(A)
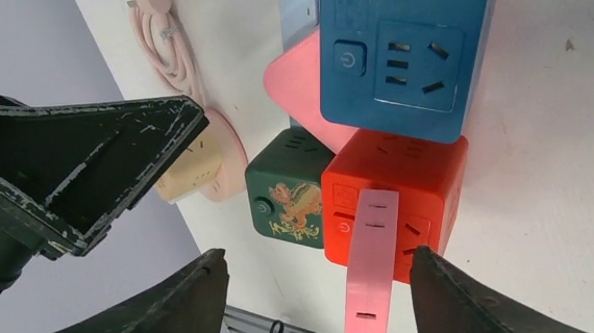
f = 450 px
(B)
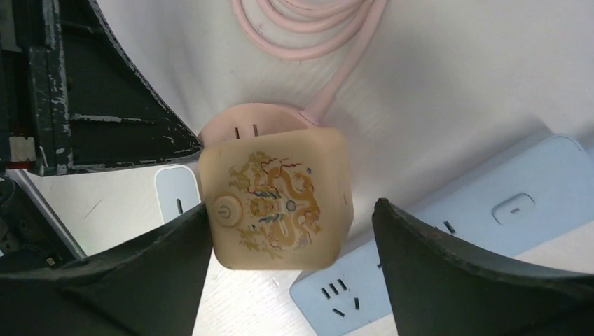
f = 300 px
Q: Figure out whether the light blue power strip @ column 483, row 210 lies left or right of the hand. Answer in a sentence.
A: The answer is right.
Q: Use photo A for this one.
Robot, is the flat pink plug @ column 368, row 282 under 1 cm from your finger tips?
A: No
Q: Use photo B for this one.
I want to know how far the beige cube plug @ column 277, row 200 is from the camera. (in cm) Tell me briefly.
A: Around 11.7 cm.
